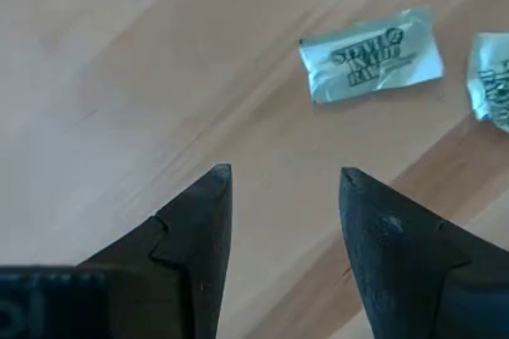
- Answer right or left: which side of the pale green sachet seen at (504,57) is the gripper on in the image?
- left
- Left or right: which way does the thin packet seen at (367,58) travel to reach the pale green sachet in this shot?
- right
